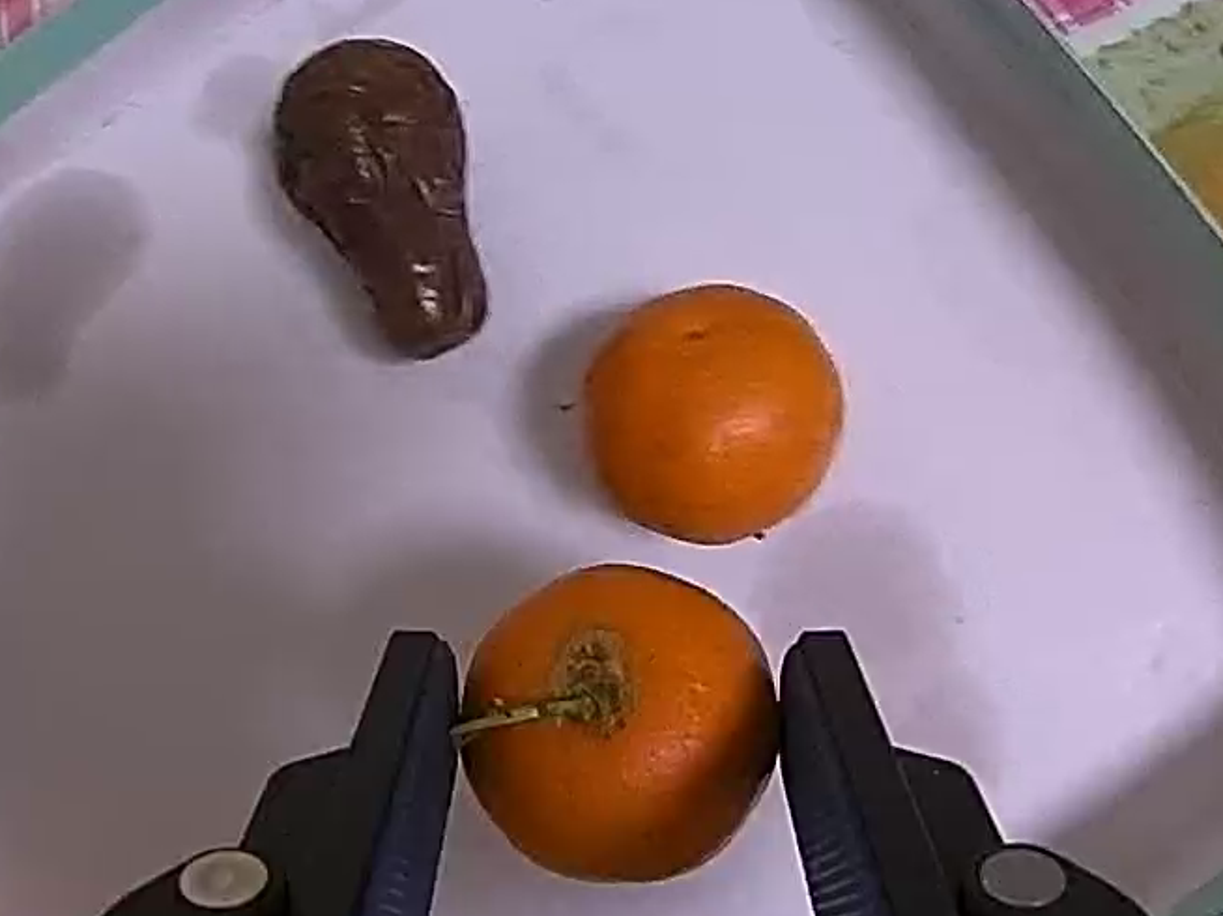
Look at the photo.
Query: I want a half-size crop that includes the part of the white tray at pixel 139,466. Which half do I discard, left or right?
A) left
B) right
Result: B
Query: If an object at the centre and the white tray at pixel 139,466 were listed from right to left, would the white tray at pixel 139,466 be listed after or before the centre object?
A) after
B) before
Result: A
